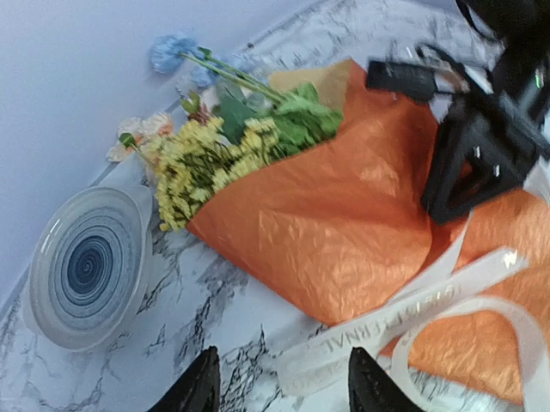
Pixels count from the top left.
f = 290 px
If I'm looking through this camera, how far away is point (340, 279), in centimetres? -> 19.2 centimetres or so.
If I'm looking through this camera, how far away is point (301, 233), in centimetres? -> 19.8 centimetres or so.
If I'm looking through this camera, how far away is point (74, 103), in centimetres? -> 27.6 centimetres or so.
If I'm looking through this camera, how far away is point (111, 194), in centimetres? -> 29.0 centimetres or so.
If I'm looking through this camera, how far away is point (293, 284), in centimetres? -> 19.7 centimetres or so.
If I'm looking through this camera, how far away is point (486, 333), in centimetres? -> 16.4 centimetres or so.
